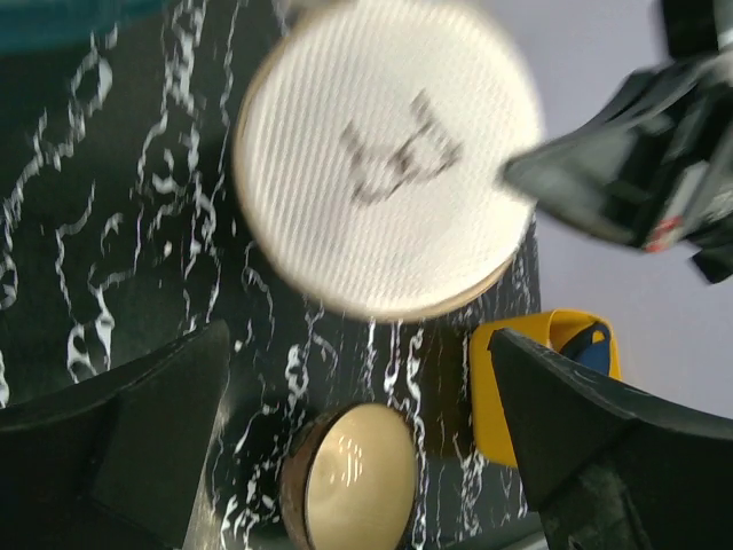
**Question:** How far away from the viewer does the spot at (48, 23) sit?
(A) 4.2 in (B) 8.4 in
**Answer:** (B)

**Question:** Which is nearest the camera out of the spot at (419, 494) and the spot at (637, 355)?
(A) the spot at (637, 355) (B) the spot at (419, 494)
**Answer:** (B)

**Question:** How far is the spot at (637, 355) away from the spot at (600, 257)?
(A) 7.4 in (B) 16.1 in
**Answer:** (A)

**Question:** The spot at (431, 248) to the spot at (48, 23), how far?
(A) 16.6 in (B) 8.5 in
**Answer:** (B)

